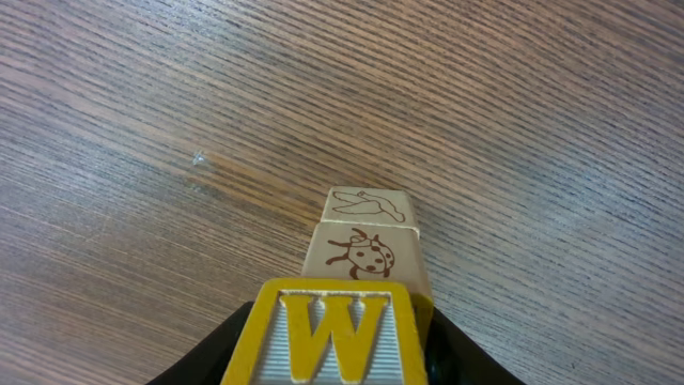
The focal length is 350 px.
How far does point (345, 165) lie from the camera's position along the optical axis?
0.127 m

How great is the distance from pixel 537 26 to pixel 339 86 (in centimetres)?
6.4

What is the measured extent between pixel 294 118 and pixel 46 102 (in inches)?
3.65

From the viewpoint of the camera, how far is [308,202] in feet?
0.439

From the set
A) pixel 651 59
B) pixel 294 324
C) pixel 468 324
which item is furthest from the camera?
pixel 468 324

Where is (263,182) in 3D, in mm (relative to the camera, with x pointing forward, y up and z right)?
(132, 3, -29)

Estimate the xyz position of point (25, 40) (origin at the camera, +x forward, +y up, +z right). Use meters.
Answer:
(0.119, 0.052, -0.109)

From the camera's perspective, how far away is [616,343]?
0.147 m

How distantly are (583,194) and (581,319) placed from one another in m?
0.058

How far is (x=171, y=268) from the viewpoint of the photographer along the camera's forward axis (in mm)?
150

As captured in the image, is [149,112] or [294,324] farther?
[149,112]

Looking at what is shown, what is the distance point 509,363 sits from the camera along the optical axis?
0.155 meters

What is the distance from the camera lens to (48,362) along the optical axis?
17.7 centimetres

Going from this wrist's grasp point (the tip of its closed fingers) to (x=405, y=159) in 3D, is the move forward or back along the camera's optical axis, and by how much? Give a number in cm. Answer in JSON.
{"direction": "forward", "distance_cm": 3.0}

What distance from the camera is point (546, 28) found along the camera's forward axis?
0.106 m

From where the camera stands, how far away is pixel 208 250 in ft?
0.476

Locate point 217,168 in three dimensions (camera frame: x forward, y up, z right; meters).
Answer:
(0.131, 0.009, -0.046)

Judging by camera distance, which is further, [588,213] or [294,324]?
[588,213]

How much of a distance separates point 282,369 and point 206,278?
102mm

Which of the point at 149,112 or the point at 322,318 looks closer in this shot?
the point at 322,318

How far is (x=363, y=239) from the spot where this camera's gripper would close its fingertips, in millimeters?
24

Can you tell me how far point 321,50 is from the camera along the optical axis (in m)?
0.114

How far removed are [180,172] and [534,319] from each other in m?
0.157

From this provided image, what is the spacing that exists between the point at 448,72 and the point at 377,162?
0.038 metres

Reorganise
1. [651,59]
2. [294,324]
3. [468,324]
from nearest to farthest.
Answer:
[294,324]
[651,59]
[468,324]

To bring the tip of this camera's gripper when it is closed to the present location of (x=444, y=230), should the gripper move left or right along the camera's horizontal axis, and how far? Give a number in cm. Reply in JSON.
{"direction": "right", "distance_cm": 4.1}

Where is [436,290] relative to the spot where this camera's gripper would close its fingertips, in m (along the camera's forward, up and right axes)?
(0.049, -0.006, 0.041)
